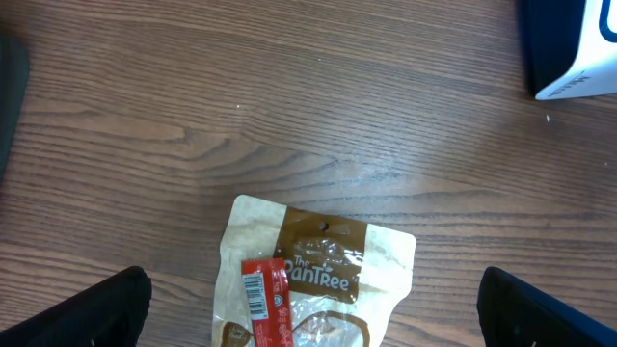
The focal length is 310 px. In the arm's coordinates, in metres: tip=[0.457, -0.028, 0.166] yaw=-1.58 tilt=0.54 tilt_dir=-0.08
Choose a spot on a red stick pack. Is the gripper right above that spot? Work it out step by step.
Red stick pack: pixel (264, 276)
Going straight down, the gripper lands at: (300, 232)
Offset right in the image ≈ -0.026 m
Offset up in the image ≈ -0.031 m
Image right, in the arm's axes = (cos(yaw), sin(yaw)) = (cos(-1.58), sin(-1.58)) = (-0.009, -1.000)
Image up, in the arm's axes = (-sin(yaw), cos(yaw)) = (1.000, -0.009)
Move = offset right × image right + offset up × image up = -0.026 × (-0.009, -1.000) + (-0.031) × (1.000, -0.009) = (-0.031, 0.026) m
Goal = tip + move = (0.457, -0.028) + (-0.031, 0.026) = (0.426, -0.002) m
Length of the move = √((-0.031)² + 0.026²) = 0.040 m
Lined up (within 0.02 m)? 0.040 ≥ 0.02, so no
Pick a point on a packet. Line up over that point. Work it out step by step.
Packet: pixel (348, 256)
Going straight down, the gripper lands at: (300, 232)
Offset right in the image ≈ 0.038 m
Offset up in the image ≈ -0.019 m
Image right, in the arm's axes = (cos(yaw), sin(yaw)) = (cos(-1.58), sin(-1.58)) = (-0.009, -1.000)
Image up, in the arm's axes = (-sin(yaw), cos(yaw)) = (1.000, -0.009)
Move = offset right × image right + offset up × image up = 0.038 × (-0.009, -1.000) + (-0.019) × (1.000, -0.009) = (-0.019, -0.038) m
Goal = tip + move = (0.457, -0.028) + (-0.019, -0.038) = (0.438, -0.066) m
Length of the move = √((-0.019)² + (-0.038)²) = 0.042 m
Already lined up (within 0.02 m)? 0.042 ≥ 0.02, so no
